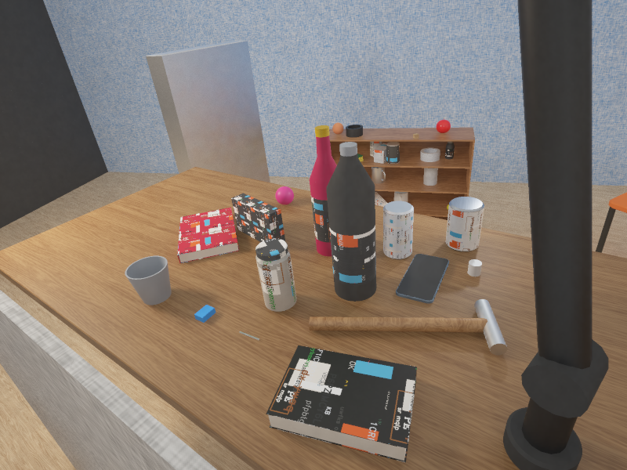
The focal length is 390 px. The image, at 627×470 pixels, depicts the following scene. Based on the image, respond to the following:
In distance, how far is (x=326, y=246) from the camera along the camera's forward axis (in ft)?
3.05

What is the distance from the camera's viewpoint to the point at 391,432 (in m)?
0.51

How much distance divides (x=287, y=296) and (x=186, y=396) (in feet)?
0.81

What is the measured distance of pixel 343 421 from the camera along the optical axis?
53.3 centimetres

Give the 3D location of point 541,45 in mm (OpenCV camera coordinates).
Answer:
(176, -147, 302)

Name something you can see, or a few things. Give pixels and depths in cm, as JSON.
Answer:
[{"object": "book", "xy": [207, 235], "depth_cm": 103.6}, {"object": "hammer", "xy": [422, 325], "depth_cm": 68.8}, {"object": "phone", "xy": [422, 278], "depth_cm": 82.2}, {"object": "bottle", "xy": [352, 226], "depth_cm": 70.4}]

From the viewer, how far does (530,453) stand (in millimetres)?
470

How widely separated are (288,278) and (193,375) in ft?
0.78

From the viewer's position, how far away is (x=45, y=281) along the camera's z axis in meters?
0.96

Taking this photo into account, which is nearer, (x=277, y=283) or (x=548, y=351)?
(x=548, y=351)

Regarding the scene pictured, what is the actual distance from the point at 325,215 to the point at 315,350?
1.100 ft

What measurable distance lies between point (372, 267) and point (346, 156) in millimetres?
230

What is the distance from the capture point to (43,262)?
41.10 inches

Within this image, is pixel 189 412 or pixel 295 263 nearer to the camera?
pixel 189 412

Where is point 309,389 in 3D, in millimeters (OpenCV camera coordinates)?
(-6, 230, 582)

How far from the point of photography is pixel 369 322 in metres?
0.70

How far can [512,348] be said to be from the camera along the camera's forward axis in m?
0.65

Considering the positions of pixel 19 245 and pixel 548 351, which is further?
pixel 19 245
